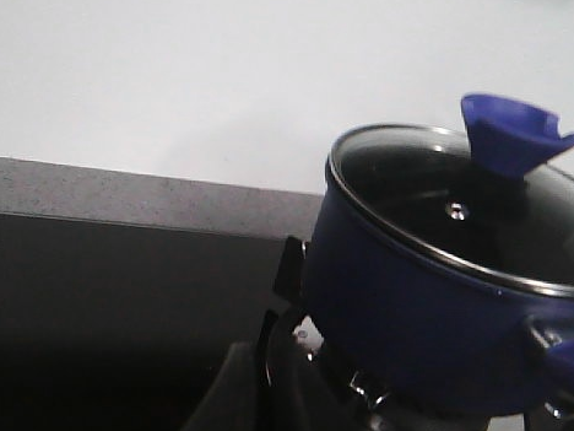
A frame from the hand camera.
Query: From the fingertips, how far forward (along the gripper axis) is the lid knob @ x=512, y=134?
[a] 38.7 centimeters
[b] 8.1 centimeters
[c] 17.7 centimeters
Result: [c]
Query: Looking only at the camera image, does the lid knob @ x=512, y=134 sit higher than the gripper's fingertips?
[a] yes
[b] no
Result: [a]
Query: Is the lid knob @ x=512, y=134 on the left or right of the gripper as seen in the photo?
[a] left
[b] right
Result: [b]
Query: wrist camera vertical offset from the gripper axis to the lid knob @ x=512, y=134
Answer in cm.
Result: up 0.8 centimeters
